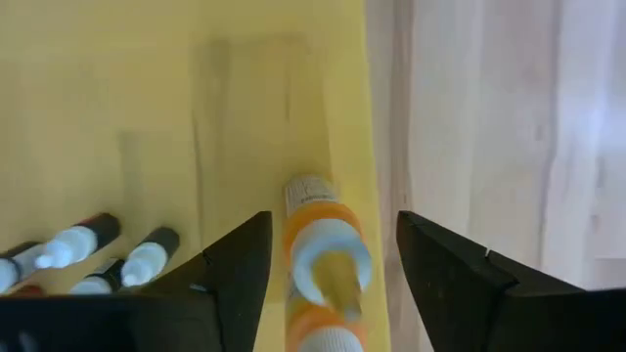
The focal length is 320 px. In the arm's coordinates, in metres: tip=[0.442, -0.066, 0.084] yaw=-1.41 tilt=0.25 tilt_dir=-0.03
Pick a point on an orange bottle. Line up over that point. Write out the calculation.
Orange bottle: at (323, 256)
Where the gripper would land: (342, 227)
Error right in the picture ~ -0.007 m
Error up in the picture ~ -0.008 m
Picture right, in the arm's axes = (cos(yaw), sin(yaw)) = (cos(-1.41), sin(-1.41)) = (0.160, -0.987)
Picture up, in the arm's axes = (-sin(yaw), cos(yaw)) = (0.987, 0.160)
Move = error right * picture right + error up * picture up = -0.007 * (0.160, -0.987) + (-0.008) * (0.987, 0.160) = (-0.009, 0.006) m
Goal = tip + move = (0.442, -0.066) + (-0.009, 0.006) = (0.433, -0.060) m
Length of the move = sqrt((-0.009)**2 + 0.006**2) = 0.011 m
Lined up already (within 0.02 m)? 0.011 < 0.02, so yes
